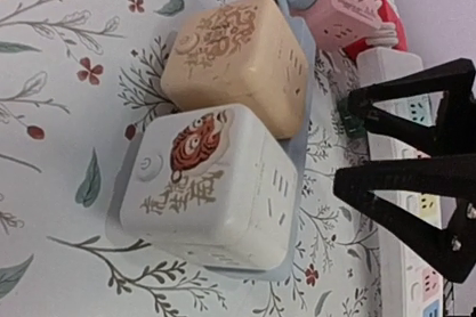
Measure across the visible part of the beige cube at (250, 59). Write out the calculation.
Physical span ≈ 7.2 cm
Opposite edges: (176, 38), (306, 76)
Span in the image = sqrt((306 - 176)^2 + (76 - 38)^2) = 135 px
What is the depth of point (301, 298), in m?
0.278
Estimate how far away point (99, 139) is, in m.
0.174
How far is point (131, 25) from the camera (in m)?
0.194
